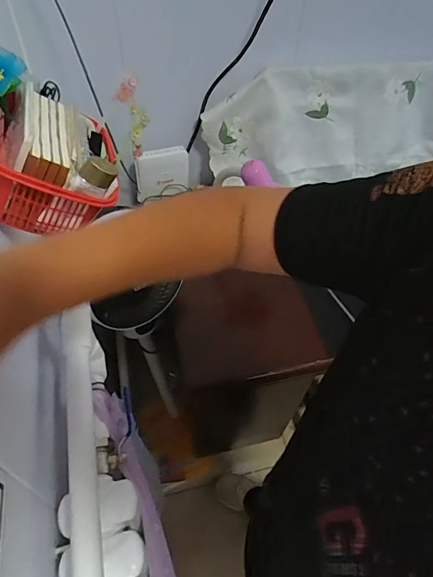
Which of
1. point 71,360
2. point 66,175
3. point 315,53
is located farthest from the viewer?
point 315,53

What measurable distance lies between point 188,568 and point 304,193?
133.3cm

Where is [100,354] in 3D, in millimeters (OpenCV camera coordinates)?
(-191, 109, 678)

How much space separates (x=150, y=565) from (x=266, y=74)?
95.7 centimetres

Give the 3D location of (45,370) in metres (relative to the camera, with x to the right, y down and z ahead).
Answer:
(-0.261, 0.125, 0.631)

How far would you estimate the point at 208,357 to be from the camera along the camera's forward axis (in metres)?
0.909

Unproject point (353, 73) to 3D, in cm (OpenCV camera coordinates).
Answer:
(32.8, -51.5, 96.3)

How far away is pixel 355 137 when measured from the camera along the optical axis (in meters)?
1.048

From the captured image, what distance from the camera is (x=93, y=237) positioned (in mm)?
288

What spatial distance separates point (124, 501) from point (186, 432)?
861mm

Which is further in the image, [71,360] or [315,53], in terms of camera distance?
[315,53]

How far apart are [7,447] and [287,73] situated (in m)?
0.921

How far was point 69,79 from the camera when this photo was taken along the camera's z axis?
0.859m

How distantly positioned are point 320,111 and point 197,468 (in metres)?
1.167

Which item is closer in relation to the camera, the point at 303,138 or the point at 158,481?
the point at 303,138

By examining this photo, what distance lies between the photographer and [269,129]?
3.317 ft

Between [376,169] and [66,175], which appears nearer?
[66,175]

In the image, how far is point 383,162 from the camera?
1.111 meters

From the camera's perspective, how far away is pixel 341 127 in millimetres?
1030

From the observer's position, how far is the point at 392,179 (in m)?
0.276

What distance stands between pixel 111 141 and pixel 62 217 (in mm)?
485

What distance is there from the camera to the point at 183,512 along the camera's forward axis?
4.445 ft

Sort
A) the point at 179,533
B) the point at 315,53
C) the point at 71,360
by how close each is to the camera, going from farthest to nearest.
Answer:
the point at 179,533
the point at 315,53
the point at 71,360
